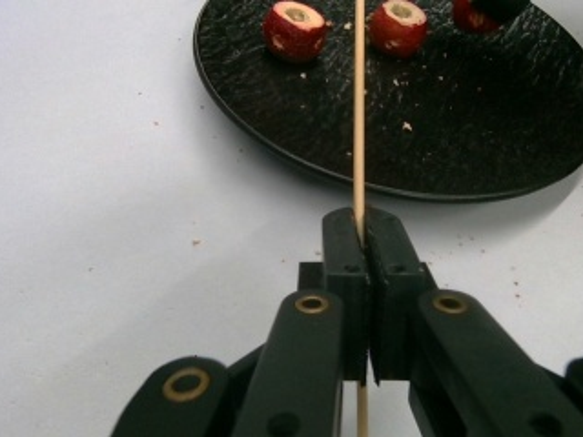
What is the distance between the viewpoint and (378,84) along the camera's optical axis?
0.659 feet

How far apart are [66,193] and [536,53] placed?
0.248 metres

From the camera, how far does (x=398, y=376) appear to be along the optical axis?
7.9 centimetres

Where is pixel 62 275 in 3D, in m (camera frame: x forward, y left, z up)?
(0.144, 0.080, -0.020)

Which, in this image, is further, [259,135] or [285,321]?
[259,135]

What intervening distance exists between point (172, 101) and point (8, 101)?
7.4 cm

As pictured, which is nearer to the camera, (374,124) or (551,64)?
(374,124)

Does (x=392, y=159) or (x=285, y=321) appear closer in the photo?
(x=285, y=321)

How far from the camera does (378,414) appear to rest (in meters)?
0.119

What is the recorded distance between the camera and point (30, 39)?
22.1 cm

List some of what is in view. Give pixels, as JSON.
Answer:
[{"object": "thin wooden skewer", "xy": [359, 110]}]

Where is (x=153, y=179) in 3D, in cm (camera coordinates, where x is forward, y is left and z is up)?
(17.0, 5.8, 1.6)

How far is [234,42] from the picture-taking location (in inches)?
7.86

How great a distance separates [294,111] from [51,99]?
0.384 ft

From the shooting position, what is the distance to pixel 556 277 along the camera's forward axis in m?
0.152

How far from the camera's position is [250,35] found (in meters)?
0.208

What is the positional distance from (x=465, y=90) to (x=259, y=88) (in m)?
0.108

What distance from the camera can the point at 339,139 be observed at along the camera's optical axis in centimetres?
17.0
